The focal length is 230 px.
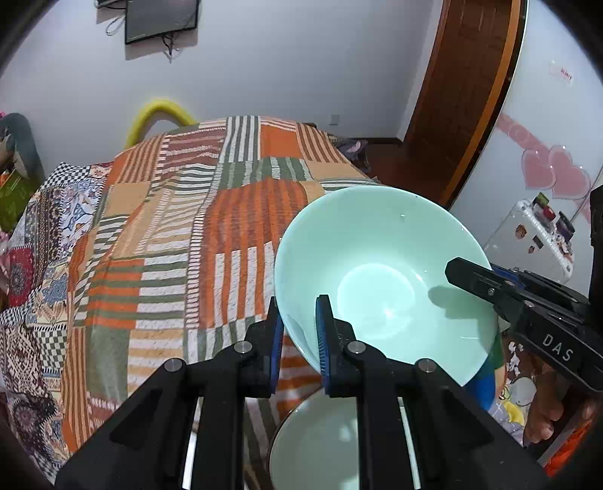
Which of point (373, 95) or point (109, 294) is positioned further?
point (373, 95)

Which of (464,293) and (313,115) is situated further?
(313,115)

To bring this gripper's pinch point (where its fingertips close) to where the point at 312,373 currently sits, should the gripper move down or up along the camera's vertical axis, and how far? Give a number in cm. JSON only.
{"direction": "down", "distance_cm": 9.9}

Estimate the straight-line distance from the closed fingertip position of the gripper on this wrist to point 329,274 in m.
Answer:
0.034

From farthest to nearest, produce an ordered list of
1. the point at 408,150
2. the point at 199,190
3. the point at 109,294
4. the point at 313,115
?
1. the point at 408,150
2. the point at 313,115
3. the point at 199,190
4. the point at 109,294

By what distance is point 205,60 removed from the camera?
2.966 feet

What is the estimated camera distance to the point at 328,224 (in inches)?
5.93

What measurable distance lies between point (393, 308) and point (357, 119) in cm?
197.5

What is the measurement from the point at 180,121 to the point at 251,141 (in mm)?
900

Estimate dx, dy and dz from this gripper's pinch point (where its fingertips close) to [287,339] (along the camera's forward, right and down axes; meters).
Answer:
(0.095, -0.015, 0.064)

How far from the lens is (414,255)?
16.6 cm

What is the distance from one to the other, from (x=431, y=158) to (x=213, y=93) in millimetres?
1857

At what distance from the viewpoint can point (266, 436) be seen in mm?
170

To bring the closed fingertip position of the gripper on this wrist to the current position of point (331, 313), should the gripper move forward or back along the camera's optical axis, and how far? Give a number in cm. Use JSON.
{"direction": "back", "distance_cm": 3.0}

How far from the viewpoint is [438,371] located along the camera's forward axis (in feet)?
0.190

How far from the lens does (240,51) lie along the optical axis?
37.62 inches

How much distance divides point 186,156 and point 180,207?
0.241m

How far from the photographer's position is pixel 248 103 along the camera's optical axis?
4.108ft

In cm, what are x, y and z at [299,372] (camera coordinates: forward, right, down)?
(21.1, -0.3, 13.2)

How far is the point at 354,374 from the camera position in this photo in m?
0.066

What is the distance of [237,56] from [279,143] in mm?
940

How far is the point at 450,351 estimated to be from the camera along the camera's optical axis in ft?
0.386

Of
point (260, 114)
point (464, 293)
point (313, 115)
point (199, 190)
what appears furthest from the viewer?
point (313, 115)

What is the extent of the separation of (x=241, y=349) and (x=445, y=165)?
2.181 metres

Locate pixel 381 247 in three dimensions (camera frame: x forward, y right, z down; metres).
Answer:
(0.170, 0.061, 0.003)

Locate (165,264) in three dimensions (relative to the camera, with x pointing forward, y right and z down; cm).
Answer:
(29.1, -19.6, 3.0)

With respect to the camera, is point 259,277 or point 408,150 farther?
point 408,150
